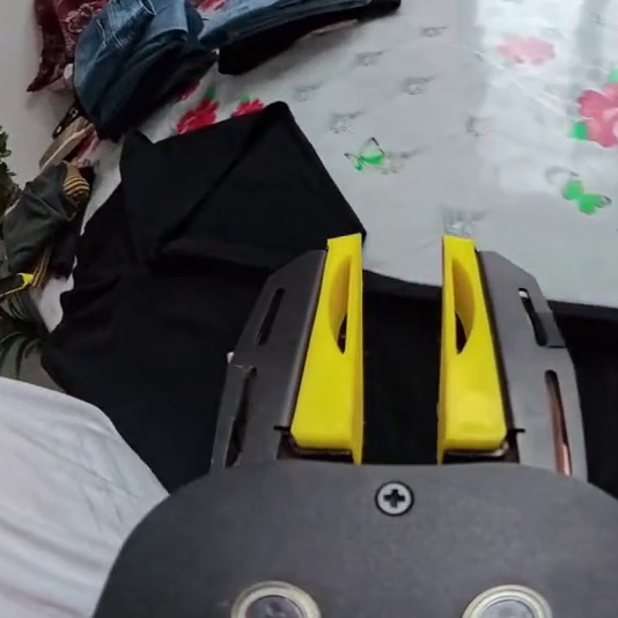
Is the camera more than 0.13 m away from the spot at pixel (388,157)? Write 1 for yes and 0 for no.
1
From this vantage point, how far off is the flowered bed cover at (566,28)? No need to be exact. Answer in a sentence.
It's about 0.22 m away.
What is the true 3D distance from the spot at pixel (273,359) to the flowered bed cover at (566,28)? No need to be exact. Answer in a sentence.
They're about 0.51 m apart.
The spot at pixel (616,144) — depth? No need to be exact. Answer in a sentence.
The spot at pixel (616,144) sits about 0.18 m away.
How far back from the lens is the spot at pixel (516,370)? No need to be exact. Tell me briefly.
0.06 m.
Depth-wise, the spot at pixel (273,359) or the spot at pixel (528,152): which comes first? Answer in a sentence.
That would be the spot at pixel (273,359).
I'd like the distance from the camera to the spot at pixel (579,149). No need to be exact. Answer in a sentence.
It's about 0.20 m away.
I'm wondering how far the spot at pixel (352,42) is from the spot at pixel (388,157). No need to be exact. Tell me briefly.
0.26 m or so.
